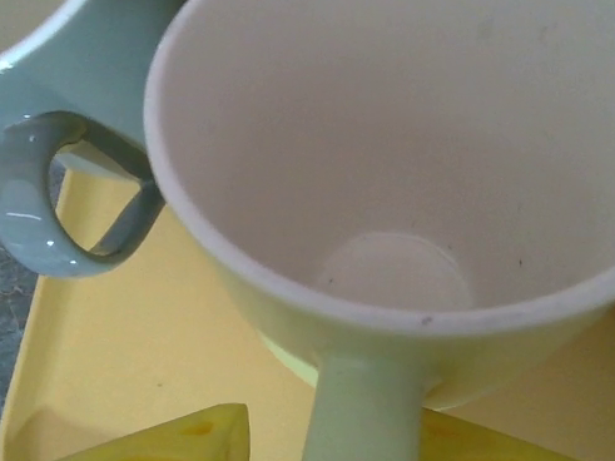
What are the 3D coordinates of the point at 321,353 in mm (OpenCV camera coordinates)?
(2, 16, 64)

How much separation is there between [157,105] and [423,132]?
68mm

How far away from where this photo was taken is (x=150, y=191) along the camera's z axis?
15.5cm

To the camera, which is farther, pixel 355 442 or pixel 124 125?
pixel 124 125

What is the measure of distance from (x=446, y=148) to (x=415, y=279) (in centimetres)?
3.9

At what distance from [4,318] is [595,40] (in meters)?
0.22

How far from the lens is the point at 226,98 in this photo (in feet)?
0.30

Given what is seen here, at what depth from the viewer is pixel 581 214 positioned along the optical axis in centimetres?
8.7

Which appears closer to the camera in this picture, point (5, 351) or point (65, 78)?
point (65, 78)

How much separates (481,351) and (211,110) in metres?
0.06

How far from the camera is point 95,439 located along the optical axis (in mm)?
179

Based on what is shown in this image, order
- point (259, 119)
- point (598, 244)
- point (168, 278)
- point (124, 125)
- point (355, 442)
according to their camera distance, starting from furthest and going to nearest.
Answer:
point (168, 278)
point (124, 125)
point (259, 119)
point (598, 244)
point (355, 442)

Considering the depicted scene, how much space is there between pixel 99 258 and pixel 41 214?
0.02m

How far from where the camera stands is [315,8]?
0.310ft

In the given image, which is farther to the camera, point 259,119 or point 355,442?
point 259,119

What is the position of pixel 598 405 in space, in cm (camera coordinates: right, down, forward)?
(9.0, 5.4, 14.7)

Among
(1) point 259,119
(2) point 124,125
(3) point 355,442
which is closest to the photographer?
(3) point 355,442

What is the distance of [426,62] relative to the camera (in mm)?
103

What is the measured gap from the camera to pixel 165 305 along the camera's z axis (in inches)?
7.28

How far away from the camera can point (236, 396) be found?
17.2cm

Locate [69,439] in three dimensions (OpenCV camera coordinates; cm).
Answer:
(-8.9, 7.8, 18.1)

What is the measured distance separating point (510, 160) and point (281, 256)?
57 mm

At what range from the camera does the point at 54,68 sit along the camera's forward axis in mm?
99
